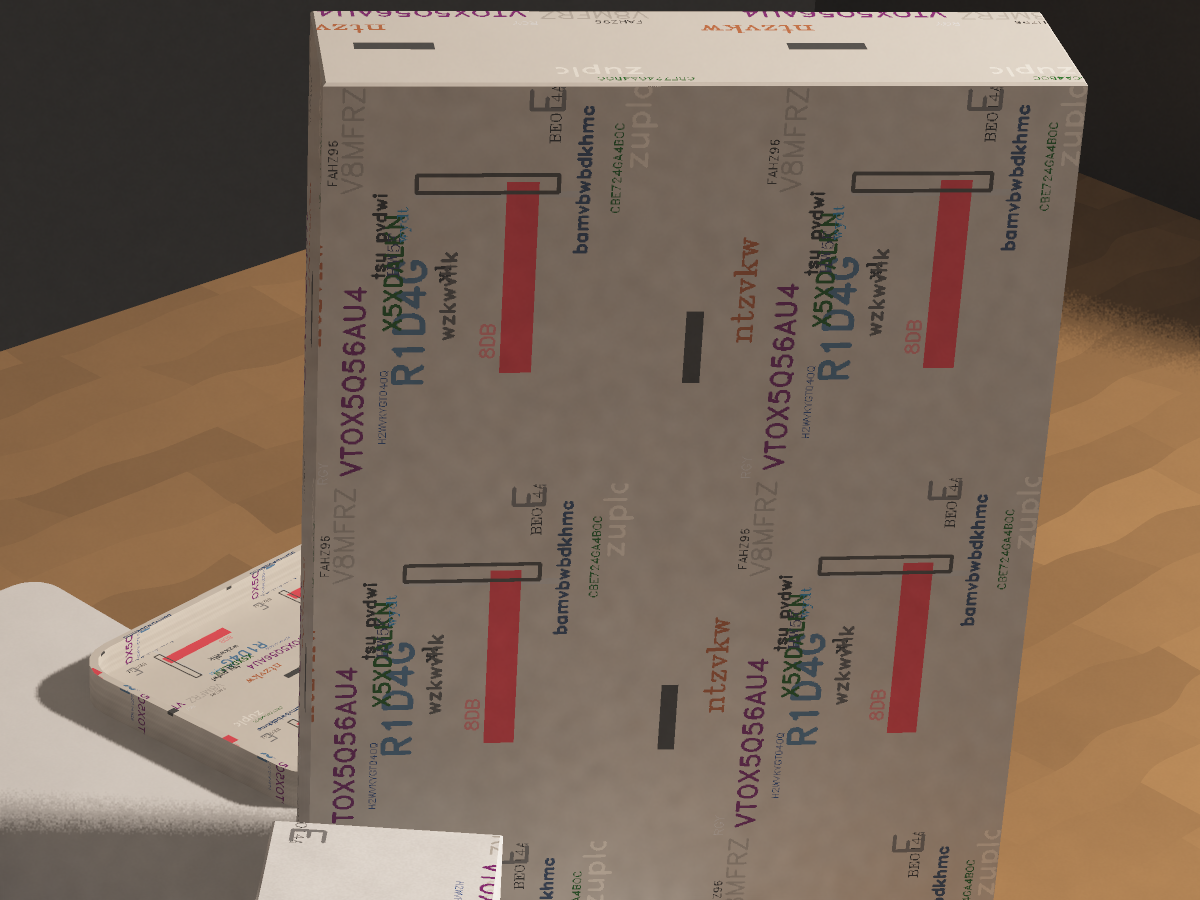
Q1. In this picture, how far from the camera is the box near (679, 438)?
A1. 103 cm

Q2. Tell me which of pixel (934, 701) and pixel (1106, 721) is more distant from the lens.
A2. pixel (1106, 721)

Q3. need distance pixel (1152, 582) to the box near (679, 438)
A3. 35 cm

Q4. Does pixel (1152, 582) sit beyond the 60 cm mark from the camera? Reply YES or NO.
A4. YES

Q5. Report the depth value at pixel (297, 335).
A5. 147 cm

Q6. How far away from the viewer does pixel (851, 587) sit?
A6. 106 cm

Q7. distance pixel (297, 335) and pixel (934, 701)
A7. 46 cm

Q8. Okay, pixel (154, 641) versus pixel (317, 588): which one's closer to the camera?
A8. pixel (317, 588)

